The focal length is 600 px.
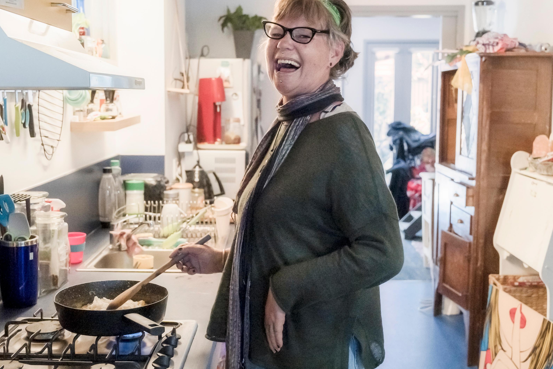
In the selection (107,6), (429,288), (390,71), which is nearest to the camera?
(107,6)

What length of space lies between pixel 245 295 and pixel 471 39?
4.48 m

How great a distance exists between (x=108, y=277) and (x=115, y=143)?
1542 millimetres

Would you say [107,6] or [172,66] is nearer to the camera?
[107,6]

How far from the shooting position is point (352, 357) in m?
1.34

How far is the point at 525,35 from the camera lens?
4.19 m

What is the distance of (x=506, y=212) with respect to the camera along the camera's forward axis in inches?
128

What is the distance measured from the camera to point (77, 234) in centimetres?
225

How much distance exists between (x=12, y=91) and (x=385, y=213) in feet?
4.35

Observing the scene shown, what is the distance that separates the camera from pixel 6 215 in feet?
5.53

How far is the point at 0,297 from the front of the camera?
5.78ft

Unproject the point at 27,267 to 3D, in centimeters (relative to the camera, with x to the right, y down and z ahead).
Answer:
(-70, 23, 169)

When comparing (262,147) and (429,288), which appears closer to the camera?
(262,147)

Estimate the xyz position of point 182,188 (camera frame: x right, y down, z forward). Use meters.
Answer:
(-0.52, 0.02, 3.32)

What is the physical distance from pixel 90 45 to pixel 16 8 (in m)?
1.52

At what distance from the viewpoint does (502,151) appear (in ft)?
11.2

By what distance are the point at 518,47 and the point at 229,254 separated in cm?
275

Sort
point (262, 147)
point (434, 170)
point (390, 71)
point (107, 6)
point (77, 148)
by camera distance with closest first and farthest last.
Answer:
point (262, 147), point (77, 148), point (107, 6), point (434, 170), point (390, 71)

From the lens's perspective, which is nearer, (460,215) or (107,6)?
(107,6)

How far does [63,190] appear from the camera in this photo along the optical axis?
2.32 meters

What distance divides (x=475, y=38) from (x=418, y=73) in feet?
14.7

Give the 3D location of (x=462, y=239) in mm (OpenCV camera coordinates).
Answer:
(1134, 337, 3659)

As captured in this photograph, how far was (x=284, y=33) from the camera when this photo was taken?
1.37 meters
